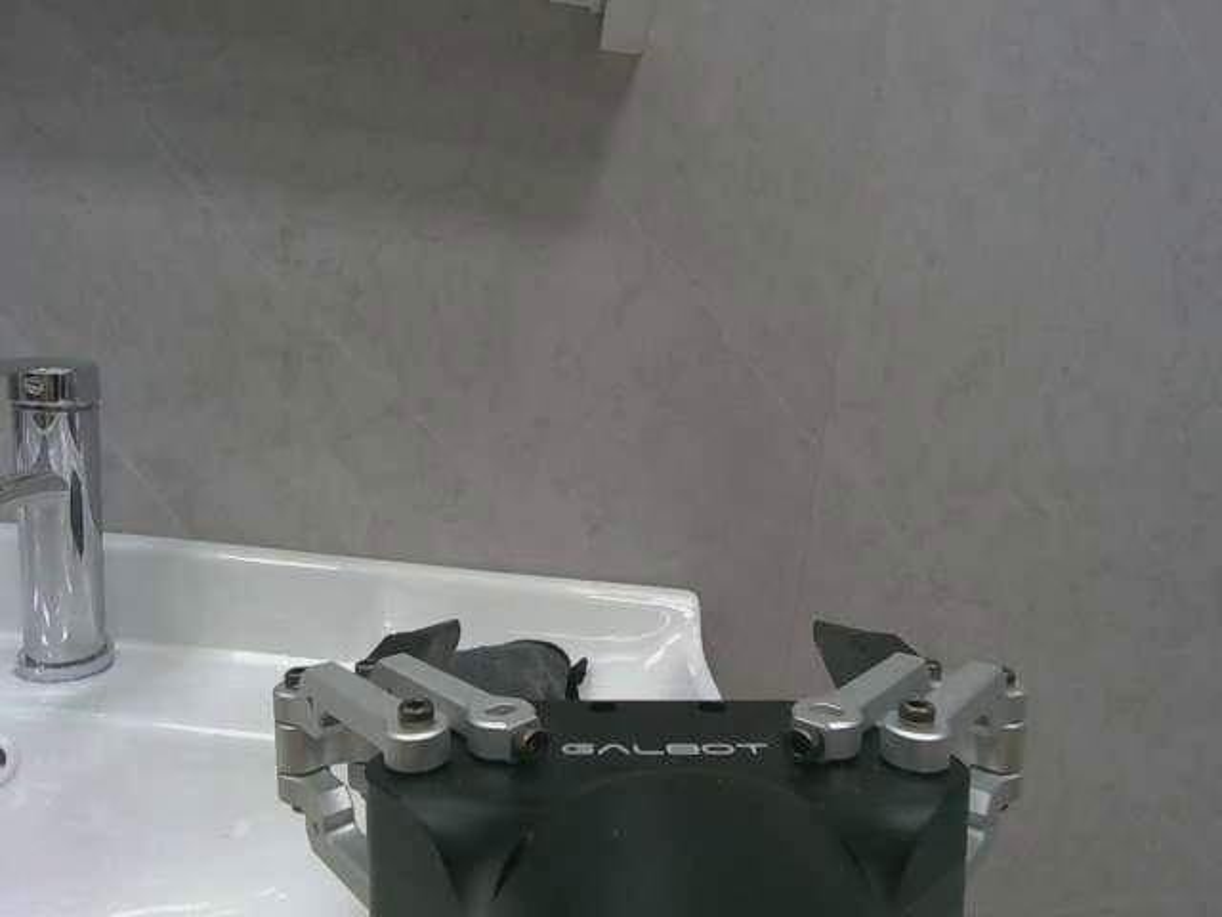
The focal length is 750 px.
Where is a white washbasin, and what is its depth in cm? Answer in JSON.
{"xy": [142, 810], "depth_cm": 40.8}
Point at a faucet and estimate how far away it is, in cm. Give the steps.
Location: (52, 495)
Edges: (45, 360), (62, 681)
Apparent size = √((62 - 45)² + (681 - 360)²) = 321 px
Actual size ≈ 19.1 cm
Depth = focal length × actual size / apparent size = 750 × 19.1 / 321 = 44.6 cm
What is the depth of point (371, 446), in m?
0.52
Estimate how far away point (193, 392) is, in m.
0.51
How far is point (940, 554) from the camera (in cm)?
56.2
